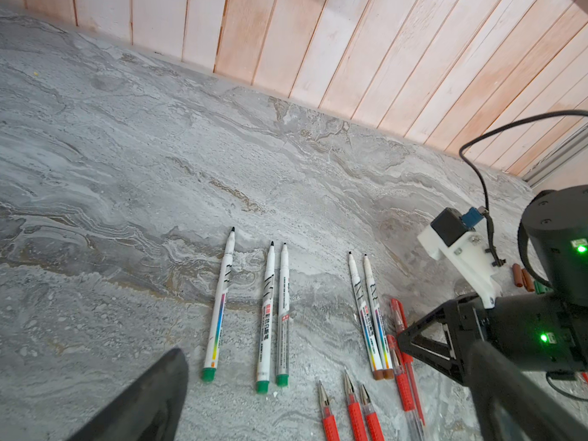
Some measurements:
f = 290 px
> Quick one: in the hand's frame, is the red pen at (x=328, y=421) up or down from the tool line, and how far?
Target offset 17.8 centimetres down.
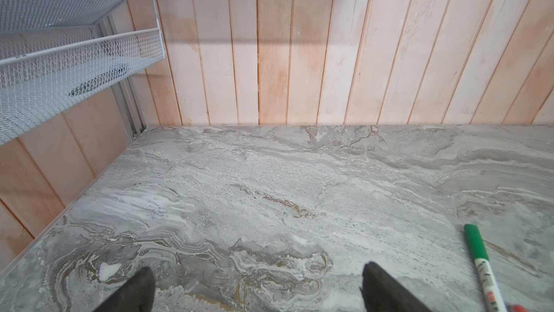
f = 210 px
> Quick one: in the hand's frame, is the marker at (x=495, y=306) up or down from the tool line, and how far?
Target offset 10.1 centimetres down.
